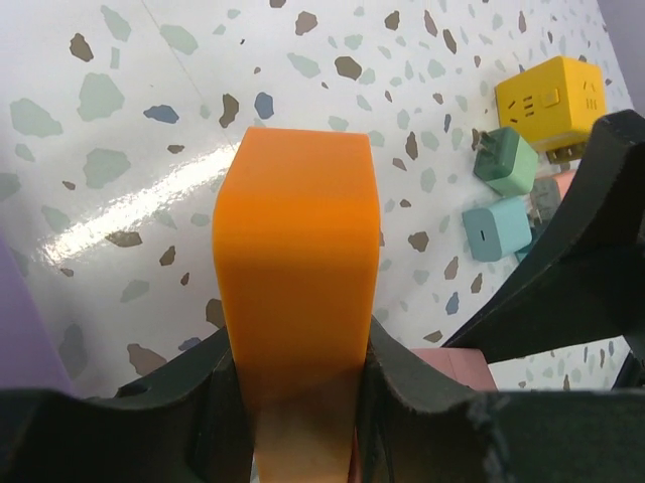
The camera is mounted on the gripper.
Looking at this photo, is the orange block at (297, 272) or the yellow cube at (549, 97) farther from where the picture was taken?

The yellow cube.

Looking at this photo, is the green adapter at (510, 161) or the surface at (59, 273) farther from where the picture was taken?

The green adapter at (510, 161).

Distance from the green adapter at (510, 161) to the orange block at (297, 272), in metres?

~0.28 metres.

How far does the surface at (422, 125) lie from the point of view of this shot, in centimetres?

~29 centimetres.

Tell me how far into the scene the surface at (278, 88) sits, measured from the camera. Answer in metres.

~0.23 metres.

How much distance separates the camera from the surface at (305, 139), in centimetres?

~10 centimetres.

